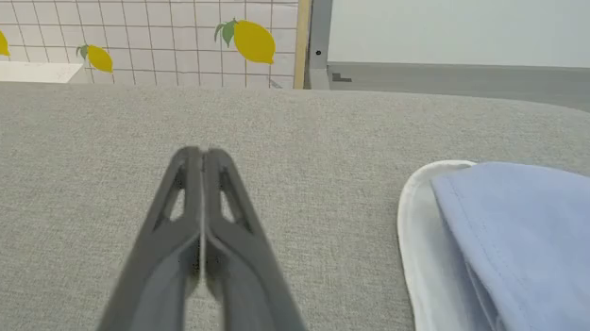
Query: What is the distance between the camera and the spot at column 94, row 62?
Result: It's 85.5 cm away.
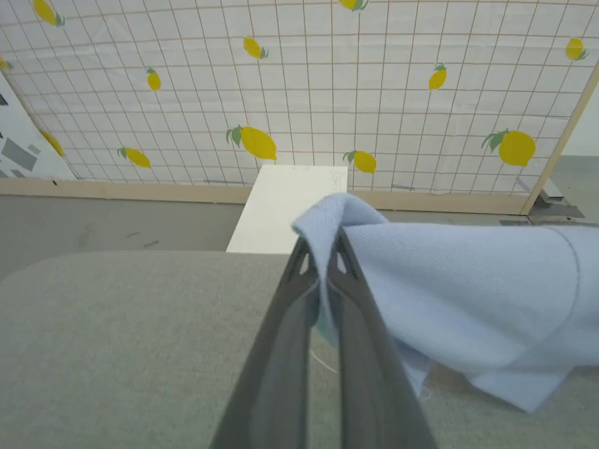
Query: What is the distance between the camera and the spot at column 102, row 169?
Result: It's 80.9 cm away.
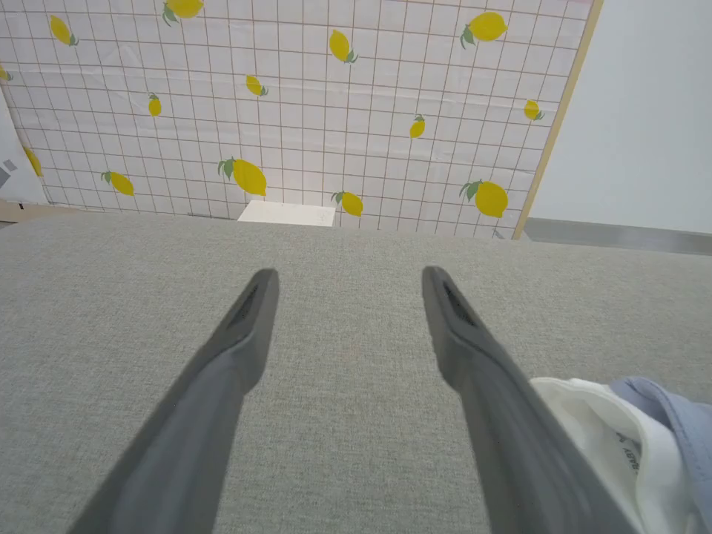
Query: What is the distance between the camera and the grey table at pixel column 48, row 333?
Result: It's 23.1 cm away.
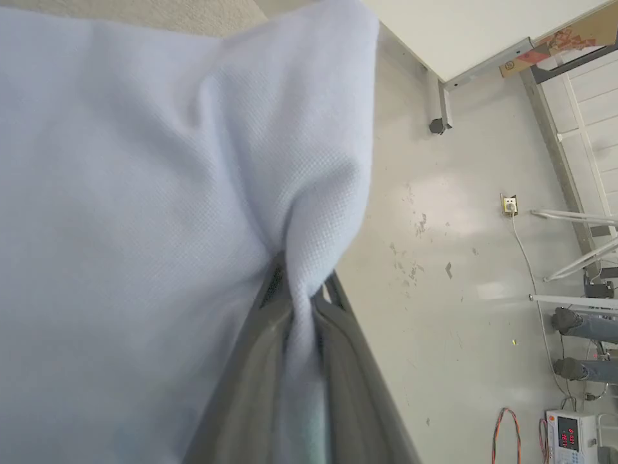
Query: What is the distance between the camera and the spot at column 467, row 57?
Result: It's 96.5 cm away.
